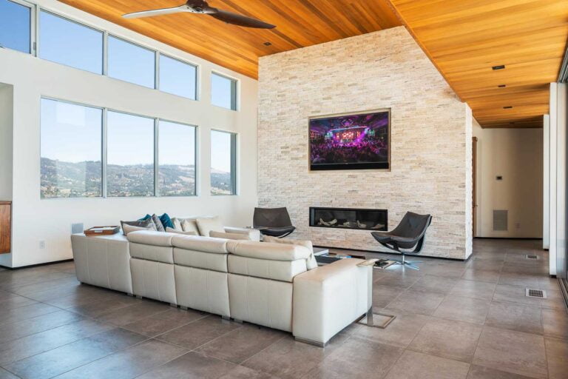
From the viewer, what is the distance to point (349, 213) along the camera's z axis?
804 cm

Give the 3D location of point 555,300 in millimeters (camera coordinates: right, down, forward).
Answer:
(3041, 1245, 4410)

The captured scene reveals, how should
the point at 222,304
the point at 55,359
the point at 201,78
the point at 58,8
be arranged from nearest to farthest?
the point at 55,359 → the point at 222,304 → the point at 58,8 → the point at 201,78

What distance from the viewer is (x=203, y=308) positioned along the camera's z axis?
3842 millimetres

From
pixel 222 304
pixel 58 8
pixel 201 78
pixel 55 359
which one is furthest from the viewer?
pixel 201 78

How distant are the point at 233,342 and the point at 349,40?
6.49m

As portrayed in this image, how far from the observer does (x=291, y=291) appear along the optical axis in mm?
3236

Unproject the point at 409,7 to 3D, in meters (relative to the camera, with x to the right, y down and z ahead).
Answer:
(1.07, -1.55, 3.36)

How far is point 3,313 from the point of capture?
3857 mm

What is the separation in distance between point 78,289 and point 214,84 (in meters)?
6.05

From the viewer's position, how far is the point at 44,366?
2742mm

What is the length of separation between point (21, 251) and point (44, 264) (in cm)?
42

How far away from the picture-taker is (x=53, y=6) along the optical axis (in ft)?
20.5

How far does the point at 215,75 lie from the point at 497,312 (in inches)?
309

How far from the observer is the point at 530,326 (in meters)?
3.59

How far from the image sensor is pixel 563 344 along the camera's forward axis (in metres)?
3.16

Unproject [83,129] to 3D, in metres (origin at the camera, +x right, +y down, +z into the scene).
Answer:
(-3.49, -1.05, 6.88)

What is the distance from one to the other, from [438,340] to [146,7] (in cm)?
631

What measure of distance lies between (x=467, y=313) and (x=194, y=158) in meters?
6.67

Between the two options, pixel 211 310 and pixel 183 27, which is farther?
pixel 183 27

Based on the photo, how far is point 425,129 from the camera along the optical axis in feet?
23.3

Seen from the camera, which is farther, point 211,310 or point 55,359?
point 211,310

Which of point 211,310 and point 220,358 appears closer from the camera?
point 220,358
